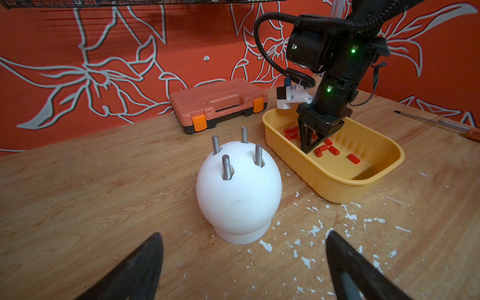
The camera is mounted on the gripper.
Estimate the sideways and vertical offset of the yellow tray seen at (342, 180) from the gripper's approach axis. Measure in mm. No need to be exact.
138 to the right / 58 down
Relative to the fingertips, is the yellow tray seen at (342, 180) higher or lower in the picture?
higher
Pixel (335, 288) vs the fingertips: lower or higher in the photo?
lower
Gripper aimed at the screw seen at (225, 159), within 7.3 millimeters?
nope
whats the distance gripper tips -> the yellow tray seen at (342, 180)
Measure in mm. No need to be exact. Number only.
195
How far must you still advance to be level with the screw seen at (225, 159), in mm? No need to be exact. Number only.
87
